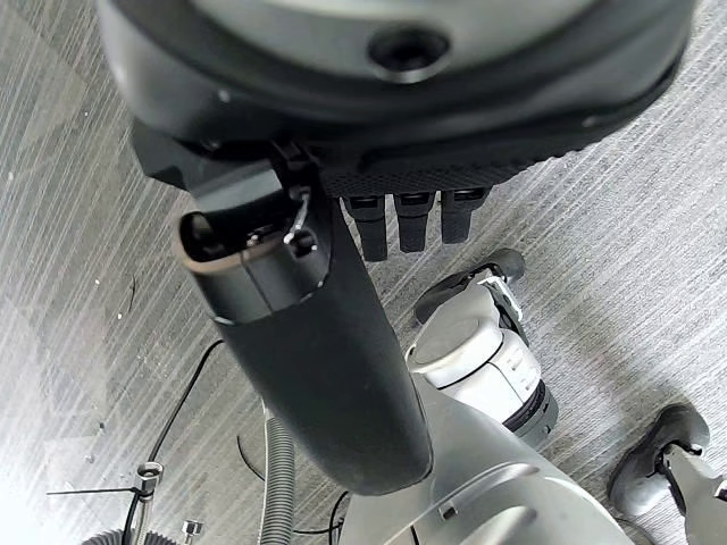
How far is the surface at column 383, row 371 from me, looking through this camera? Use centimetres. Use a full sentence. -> From the lens, the surface at column 383, row 371 is about 8.3 cm away.
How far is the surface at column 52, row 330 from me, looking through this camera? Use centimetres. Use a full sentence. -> From the lens, the surface at column 52, row 330 is about 109.7 cm away.
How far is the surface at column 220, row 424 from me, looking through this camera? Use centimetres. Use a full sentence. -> From the lens, the surface at column 220, row 424 is about 89.2 cm away.
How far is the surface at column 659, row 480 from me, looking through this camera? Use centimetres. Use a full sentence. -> From the lens, the surface at column 659, row 480 is about 56.3 cm away.
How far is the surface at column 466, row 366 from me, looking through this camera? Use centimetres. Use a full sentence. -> From the lens, the surface at column 466, row 366 is about 26.5 cm away.
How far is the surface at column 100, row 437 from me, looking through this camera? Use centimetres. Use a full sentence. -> From the lens, the surface at column 100, row 437 is about 115.9 cm away.
